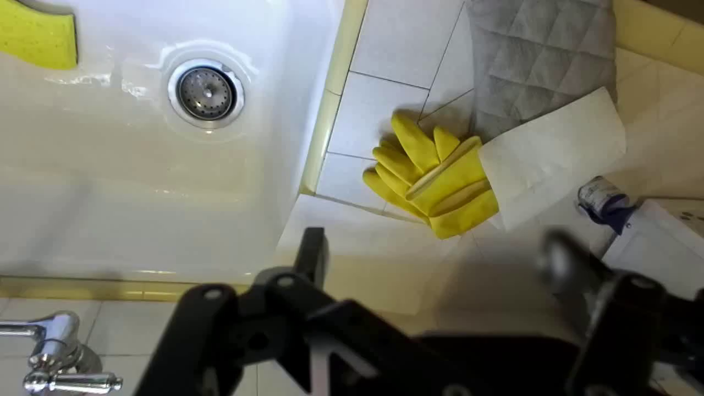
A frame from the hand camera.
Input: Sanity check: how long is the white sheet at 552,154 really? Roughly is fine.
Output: The object referred to as the white sheet at 552,154 is roughly 0.19 m long.
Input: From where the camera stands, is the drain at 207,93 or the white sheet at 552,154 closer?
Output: When the drain at 207,93 and the white sheet at 552,154 are compared by distance to the camera, the closer is the white sheet.
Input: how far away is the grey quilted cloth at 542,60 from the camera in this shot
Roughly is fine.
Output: From the look of it, the grey quilted cloth at 542,60 is 0.48 m from the camera.
